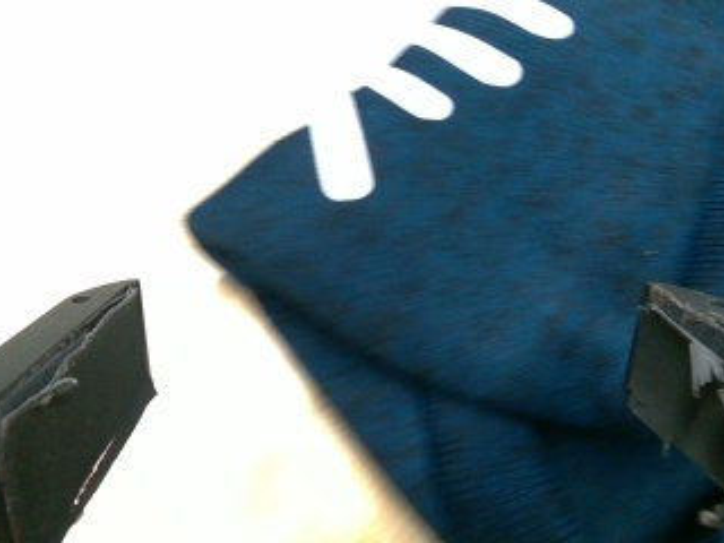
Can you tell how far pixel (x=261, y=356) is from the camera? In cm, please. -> roughly 14.4 centimeters
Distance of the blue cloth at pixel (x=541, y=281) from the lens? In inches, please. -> roughly 5.5 inches
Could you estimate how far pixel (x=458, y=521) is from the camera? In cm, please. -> roughly 10.2 centimeters
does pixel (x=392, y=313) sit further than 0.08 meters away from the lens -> yep
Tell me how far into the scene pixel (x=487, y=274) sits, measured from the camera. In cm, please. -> roughly 14.1 centimeters
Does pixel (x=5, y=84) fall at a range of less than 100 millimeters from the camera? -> nope
